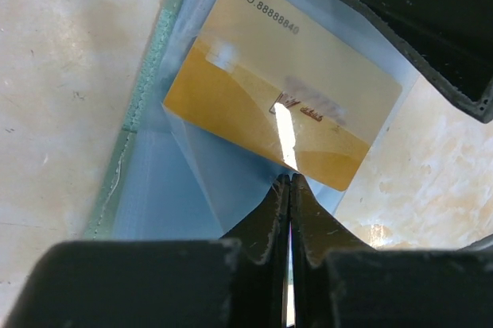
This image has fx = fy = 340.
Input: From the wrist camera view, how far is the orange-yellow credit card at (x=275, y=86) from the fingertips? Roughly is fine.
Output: 4 centimeters.
